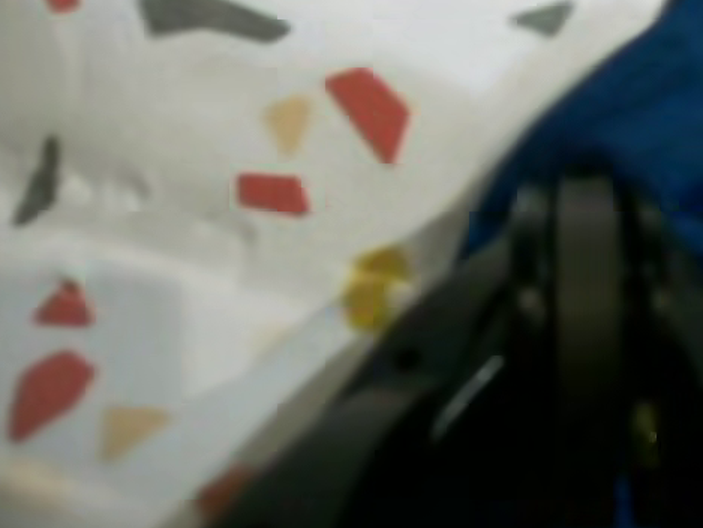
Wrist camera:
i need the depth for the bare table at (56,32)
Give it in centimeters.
The depth is 12.8 centimeters.
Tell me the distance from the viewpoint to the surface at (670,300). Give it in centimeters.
8.9 centimeters or so.
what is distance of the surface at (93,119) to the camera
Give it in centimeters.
Maybe 12.9 centimeters.
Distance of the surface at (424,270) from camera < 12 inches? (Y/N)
Y
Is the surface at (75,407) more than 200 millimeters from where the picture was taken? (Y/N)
N
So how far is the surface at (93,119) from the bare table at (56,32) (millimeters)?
They're about 13 millimeters apart.
